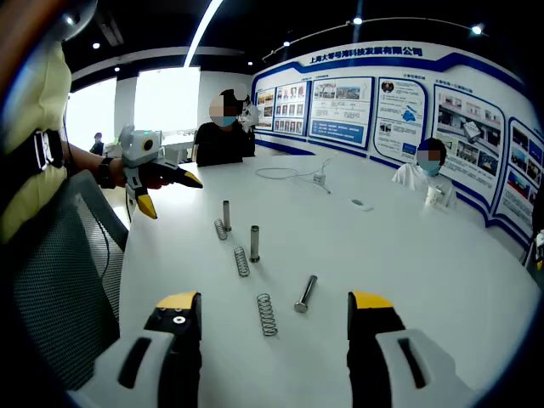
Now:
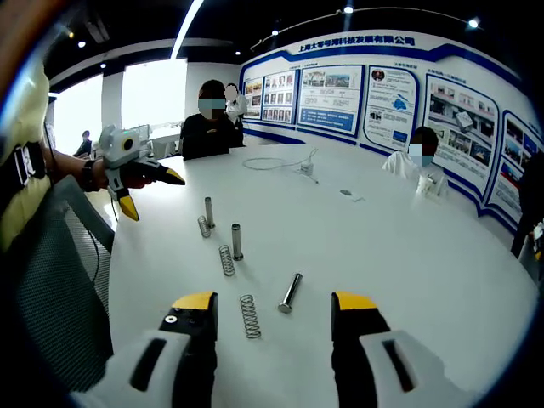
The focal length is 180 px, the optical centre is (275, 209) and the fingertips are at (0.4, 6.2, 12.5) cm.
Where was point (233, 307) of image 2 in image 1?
[249, 305]
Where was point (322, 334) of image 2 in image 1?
[337, 333]
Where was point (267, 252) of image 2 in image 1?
[282, 255]
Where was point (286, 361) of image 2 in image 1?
[300, 360]
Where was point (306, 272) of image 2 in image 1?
[319, 274]
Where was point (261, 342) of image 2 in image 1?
[277, 340]
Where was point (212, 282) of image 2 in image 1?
[227, 282]
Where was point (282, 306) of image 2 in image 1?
[298, 305]
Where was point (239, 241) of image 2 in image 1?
[257, 243]
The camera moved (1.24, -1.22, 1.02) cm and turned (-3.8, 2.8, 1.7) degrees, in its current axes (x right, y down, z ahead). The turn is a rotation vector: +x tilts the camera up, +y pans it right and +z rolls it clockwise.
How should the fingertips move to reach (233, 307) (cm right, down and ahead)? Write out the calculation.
Same point in image 1: (249, 305)
Lens distortion: too large to triangulate
Depth by eye ~ 18.5 cm
Right of the camera ~ -4.9 cm
Down from the camera ~ 11.5 cm
Offset = (right, down, depth) - fingertips = (-4.9, 11.5, 18.5) - (0.4, 6.2, 12.5) = (-5.3, 5.3, 6.0) cm
Between the fingers? no
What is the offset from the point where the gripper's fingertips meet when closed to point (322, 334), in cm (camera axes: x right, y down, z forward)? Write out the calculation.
Same point in image 1: (337, 333)
Lens distortion: significant, but it mostly cancels in the depth
With the camera's turn undone = (337, 333) rotated by (3.8, -2.8, -1.7) degrees = (328, 313)
Shift in y = 313 - 334 = -21 px
Pixels from centre = 313 - 209 = 104 px
Depth = (focal length * move down - pixels from centre * move ahead) / shift = (180 * (-1.22) - 104 * 1.02) / (-21) = (-219.6 - 106.08) / (-21) = -325.68 / (-21) = 15.5 cm
Right of the camera ~ 5.1 cm
Down from the camera ~ 13.5 cm
Offset = (right, down, depth) - fingertips = (5.1, 13.5, 15.5) - (0.4, 6.2, 12.5) = (4.7, 7.3, 3.0) cm
Between the fingers? no
